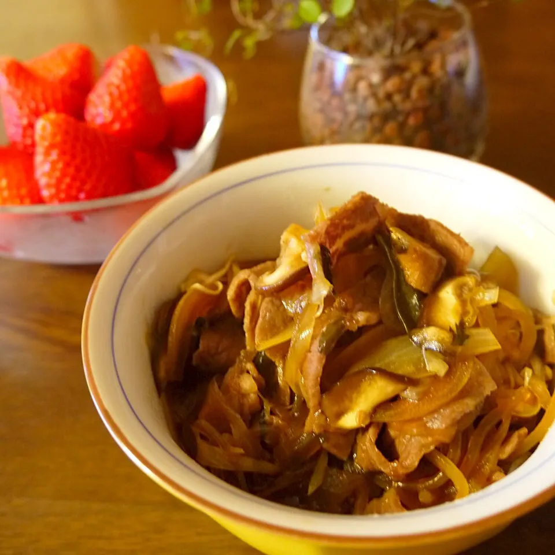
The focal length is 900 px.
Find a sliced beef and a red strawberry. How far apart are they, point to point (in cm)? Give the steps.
Sliced beef: pixel (424, 429), depth ≈ 26.5 cm
Red strawberry: pixel (129, 101), depth ≈ 39.5 cm
Difference across the image ≈ 16.3 cm
Depth difference = 39.5 - 26.5 = 13.0 cm
Distance = sqrt(difference across the image^2 + depth difference^2) = sqrt(16.3^2 + 13.0^2) = 20.8 cm
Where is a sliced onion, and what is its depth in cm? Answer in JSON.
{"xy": [403, 359], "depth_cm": 26.8}
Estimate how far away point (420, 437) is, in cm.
26.5
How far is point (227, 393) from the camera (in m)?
0.29
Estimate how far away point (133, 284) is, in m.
0.29
